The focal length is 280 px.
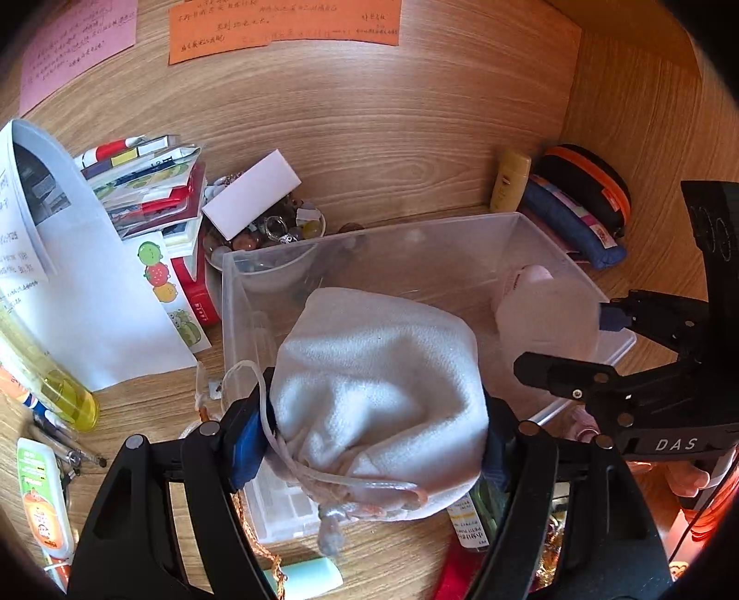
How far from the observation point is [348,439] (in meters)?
0.077

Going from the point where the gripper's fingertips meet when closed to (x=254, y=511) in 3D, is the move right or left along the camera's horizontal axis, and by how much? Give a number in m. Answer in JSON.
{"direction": "left", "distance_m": 0.041}

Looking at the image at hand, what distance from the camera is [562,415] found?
0.175 meters

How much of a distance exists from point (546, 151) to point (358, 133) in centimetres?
32.6

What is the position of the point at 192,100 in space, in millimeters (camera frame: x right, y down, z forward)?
(-150, -167, 160)

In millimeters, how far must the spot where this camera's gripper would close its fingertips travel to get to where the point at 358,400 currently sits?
48

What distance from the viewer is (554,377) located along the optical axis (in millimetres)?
108

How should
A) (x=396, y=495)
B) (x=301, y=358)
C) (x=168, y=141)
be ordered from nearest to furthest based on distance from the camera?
1. (x=396, y=495)
2. (x=301, y=358)
3. (x=168, y=141)

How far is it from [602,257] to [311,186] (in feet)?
1.116

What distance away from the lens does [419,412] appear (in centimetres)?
8.3

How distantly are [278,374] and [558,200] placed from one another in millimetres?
377

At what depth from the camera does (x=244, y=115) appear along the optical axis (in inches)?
7.59

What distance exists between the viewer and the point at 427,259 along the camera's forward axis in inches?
9.18

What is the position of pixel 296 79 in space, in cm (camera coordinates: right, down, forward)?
(-6.4, -19.2, 18.8)

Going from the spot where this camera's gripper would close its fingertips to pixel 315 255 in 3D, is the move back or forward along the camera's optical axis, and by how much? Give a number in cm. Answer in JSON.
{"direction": "forward", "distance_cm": 6.5}

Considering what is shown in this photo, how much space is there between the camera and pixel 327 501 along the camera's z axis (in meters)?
0.071

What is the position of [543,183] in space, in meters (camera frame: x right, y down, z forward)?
(0.242, -0.160, 0.317)

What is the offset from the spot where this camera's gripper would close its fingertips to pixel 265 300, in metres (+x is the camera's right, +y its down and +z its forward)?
(-0.080, -0.033, 0.077)

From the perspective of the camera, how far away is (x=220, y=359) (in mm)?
199

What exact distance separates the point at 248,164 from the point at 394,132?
15.3 centimetres

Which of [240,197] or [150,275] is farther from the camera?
[240,197]

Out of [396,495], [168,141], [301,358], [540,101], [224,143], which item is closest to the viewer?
[396,495]

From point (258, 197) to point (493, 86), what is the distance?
1.002 ft

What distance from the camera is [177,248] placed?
151mm

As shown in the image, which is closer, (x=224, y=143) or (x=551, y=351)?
(x=551, y=351)

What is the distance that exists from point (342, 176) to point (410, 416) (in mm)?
259

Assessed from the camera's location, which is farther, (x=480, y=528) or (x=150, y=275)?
(x=150, y=275)
